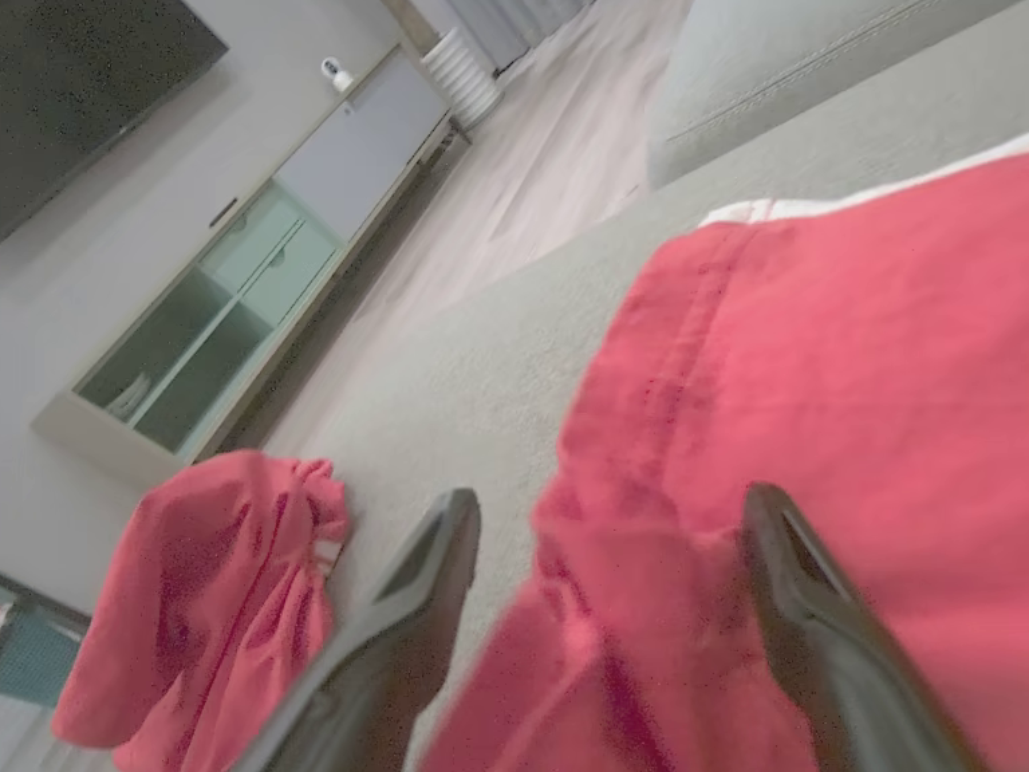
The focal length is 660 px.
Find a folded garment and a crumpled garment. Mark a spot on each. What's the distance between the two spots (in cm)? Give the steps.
Folded garment: at (1017, 388), depth ≈ 9.5 cm
Crumpled garment: at (201, 591), depth ≈ 26.7 cm
Offset in the image plane ≈ 23.3 cm
Depth offset = 26.7 − 9.5 = 17.2 cm
Total distance = √(offset in the image plane² + depth offset²) = √(23.3² + 17.2²) = 29.0 cm
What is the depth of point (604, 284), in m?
0.32
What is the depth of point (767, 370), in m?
0.12
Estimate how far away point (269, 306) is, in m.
2.13
